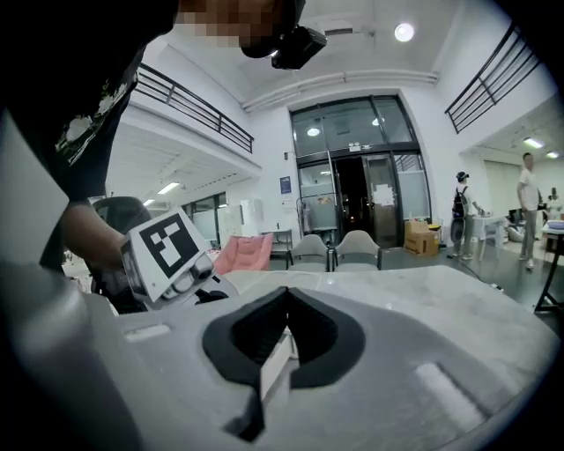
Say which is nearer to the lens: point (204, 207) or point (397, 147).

Point (397, 147)

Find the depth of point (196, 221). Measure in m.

5.02 m

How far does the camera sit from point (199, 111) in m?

2.03 m

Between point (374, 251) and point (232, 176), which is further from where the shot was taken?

Point (232, 176)

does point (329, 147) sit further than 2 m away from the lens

Yes

